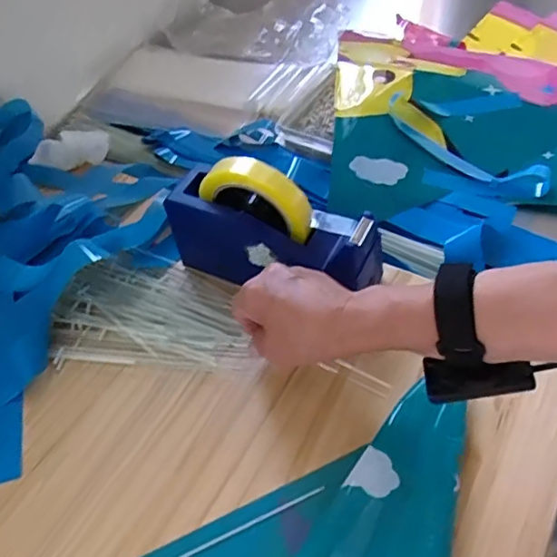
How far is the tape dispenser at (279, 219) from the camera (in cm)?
50.8
